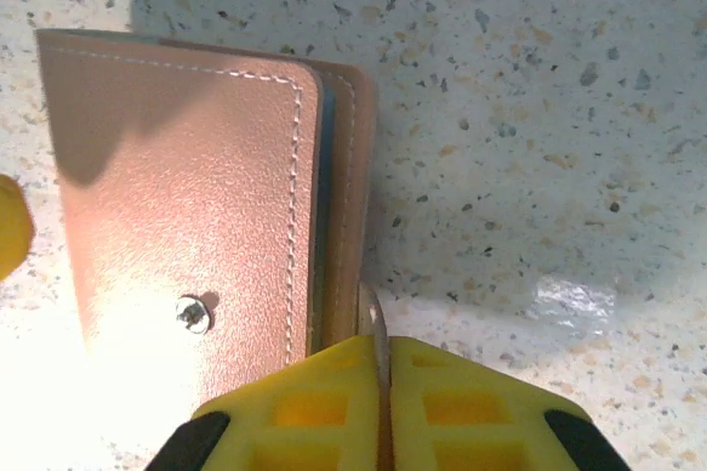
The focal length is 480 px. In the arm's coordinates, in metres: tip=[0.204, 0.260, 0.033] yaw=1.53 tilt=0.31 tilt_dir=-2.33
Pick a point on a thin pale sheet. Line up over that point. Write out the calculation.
Thin pale sheet: at (374, 313)
Where the gripper would land: (407, 302)
Gap right in the image ≈ -0.001 m
Gap up in the image ≈ 0.012 m (measured parallel to the ground, though from here the point appears below the landing spot)
Image right, in the arm's axes = (cos(yaw), sin(yaw)) = (cos(1.53), sin(1.53)) = (0.041, 0.999)
Image up, in the arm's axes = (-sin(yaw), cos(yaw)) = (-0.999, 0.041)
Move = gap right * image right + gap up * image up = -0.001 * (0.041, 0.999) + 0.012 * (-0.999, 0.041) = (-0.012, -0.001) m
New position = tip + move = (0.204, 0.260) + (-0.012, -0.001) = (0.192, 0.259) m
Length of the move = sqrt((-0.012)^2 + (-0.001)^2) = 0.012 m
Lined up to begin with (within 0.02 m)? 0.012 < 0.02, so yes
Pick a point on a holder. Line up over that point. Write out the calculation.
Holder: at (182, 192)
Where the gripper would land: (407, 302)
Gap right in the image ≈ -0.036 m
Gap up in the image ≈ 0.035 m
Image right, in the arm's axes = (cos(yaw), sin(yaw)) = (cos(1.53), sin(1.53)) = (0.041, 0.999)
Image up, in the arm's axes = (-sin(yaw), cos(yaw)) = (-0.999, 0.041)
Move = gap right * image right + gap up * image up = -0.036 * (0.041, 0.999) + 0.035 * (-0.999, 0.041) = (-0.036, -0.035) m
New position = tip + move = (0.204, 0.260) + (-0.036, -0.035) = (0.168, 0.225) m
Length of the move = sqrt((-0.036)^2 + (-0.035)^2) = 0.050 m
Lined up to begin with (within 0.02 m)? 0.050 >= 0.02, so no
